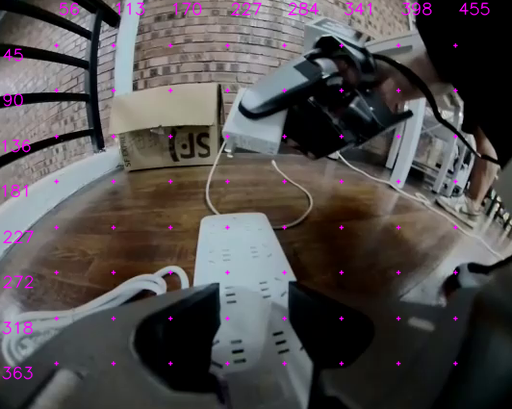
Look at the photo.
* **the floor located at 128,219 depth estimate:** 18.6 cm
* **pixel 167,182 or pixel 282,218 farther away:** pixel 167,182
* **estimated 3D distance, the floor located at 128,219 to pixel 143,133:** 40.0 cm
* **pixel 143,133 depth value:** 40.1 cm
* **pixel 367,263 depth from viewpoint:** 16.9 cm
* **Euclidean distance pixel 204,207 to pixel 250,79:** 77.0 cm
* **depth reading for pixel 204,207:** 24.1 cm
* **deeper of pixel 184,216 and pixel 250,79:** pixel 250,79
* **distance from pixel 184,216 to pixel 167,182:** 15.3 cm
